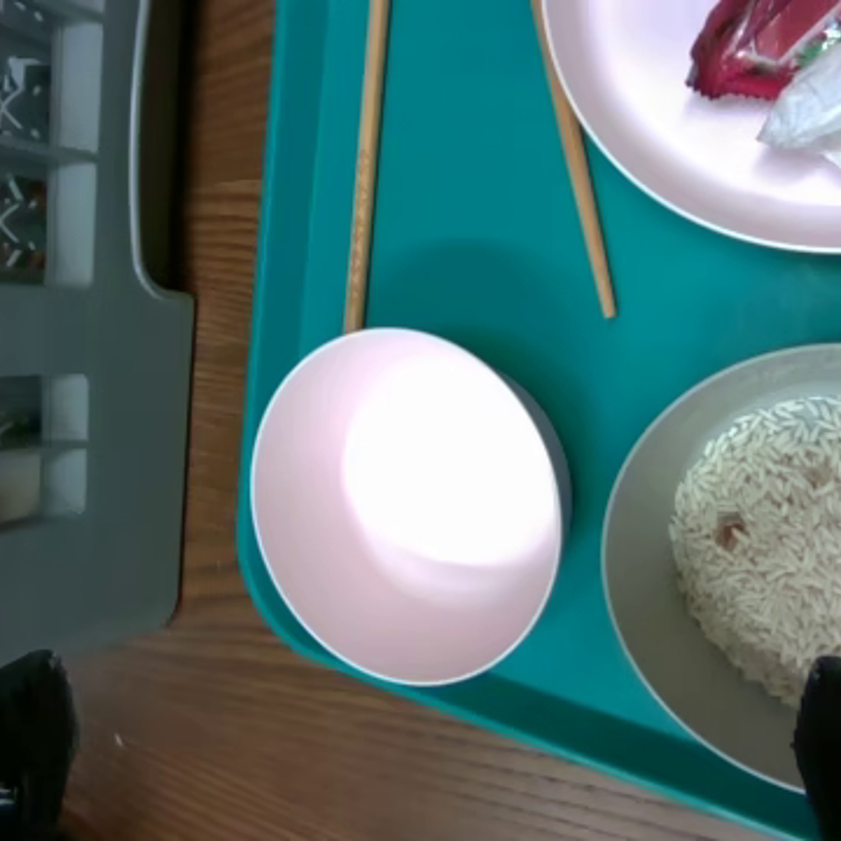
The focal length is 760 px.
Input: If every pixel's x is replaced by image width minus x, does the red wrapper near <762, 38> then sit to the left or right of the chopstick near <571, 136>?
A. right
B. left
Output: B
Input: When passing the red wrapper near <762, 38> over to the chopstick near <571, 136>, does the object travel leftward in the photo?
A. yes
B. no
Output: A
